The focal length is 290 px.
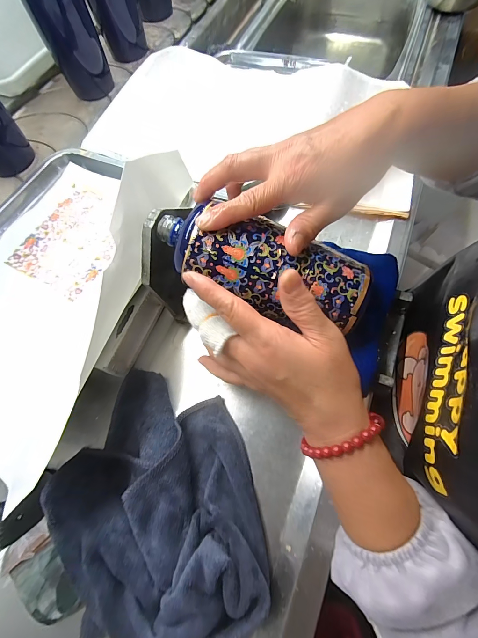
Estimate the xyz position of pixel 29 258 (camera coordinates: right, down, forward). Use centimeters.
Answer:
(-26.4, -7.9, 37.2)

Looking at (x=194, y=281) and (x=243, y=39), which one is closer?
(x=194, y=281)

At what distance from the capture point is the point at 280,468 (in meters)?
0.29

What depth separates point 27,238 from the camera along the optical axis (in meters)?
0.39

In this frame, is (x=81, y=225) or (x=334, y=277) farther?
(x=81, y=225)

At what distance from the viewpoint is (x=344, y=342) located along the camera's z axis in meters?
0.20

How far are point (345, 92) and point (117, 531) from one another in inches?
26.62

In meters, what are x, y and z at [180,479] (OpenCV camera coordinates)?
(-0.052, 0.141, 0.272)

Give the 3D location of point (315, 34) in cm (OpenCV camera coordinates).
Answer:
(19.2, -71.7, 69.0)

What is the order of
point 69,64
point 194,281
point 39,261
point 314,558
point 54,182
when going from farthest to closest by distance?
point 69,64 > point 54,182 > point 39,261 > point 314,558 > point 194,281

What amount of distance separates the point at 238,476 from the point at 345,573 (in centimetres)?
10.6

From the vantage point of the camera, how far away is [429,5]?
1.775 feet

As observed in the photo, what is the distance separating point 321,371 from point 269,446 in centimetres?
13.8

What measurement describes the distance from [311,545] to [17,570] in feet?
0.89

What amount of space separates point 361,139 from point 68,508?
38.1 centimetres

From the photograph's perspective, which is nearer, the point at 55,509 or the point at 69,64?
the point at 55,509

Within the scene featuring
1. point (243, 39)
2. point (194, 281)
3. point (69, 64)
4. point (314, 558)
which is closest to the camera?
point (194, 281)

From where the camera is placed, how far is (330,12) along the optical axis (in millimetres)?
687

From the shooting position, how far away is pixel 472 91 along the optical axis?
0.22 metres

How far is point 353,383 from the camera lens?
206mm

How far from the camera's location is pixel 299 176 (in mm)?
206

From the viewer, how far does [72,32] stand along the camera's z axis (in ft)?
1.46

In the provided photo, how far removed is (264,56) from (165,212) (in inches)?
18.34
